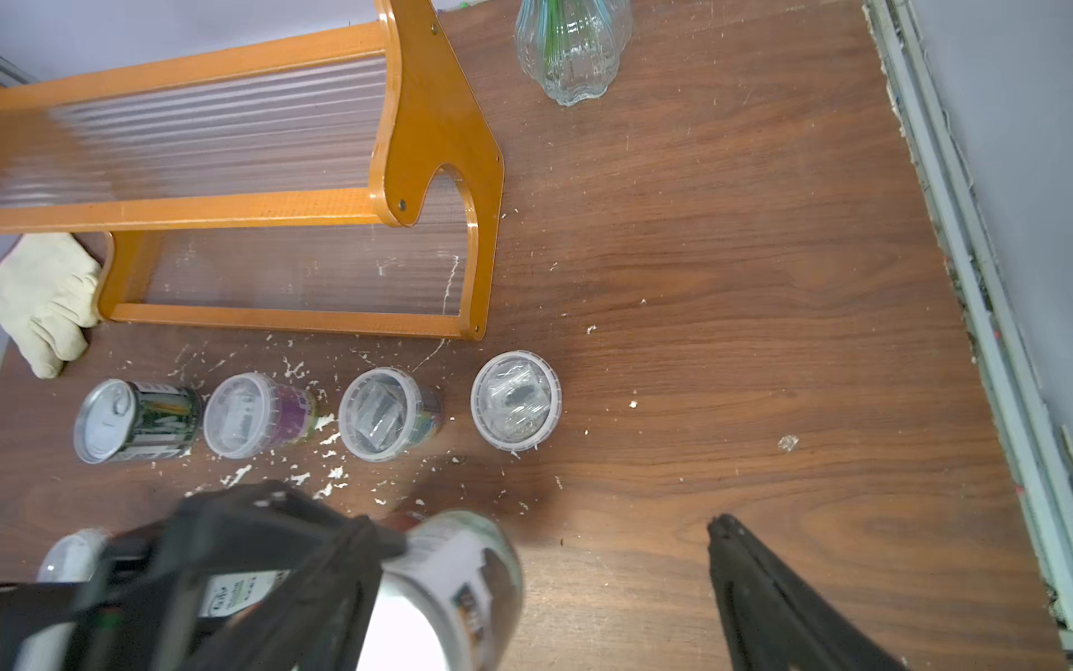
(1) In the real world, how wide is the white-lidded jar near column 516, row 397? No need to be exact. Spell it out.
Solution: Seven centimetres.
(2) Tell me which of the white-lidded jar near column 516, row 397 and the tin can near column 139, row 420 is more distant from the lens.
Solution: The tin can.
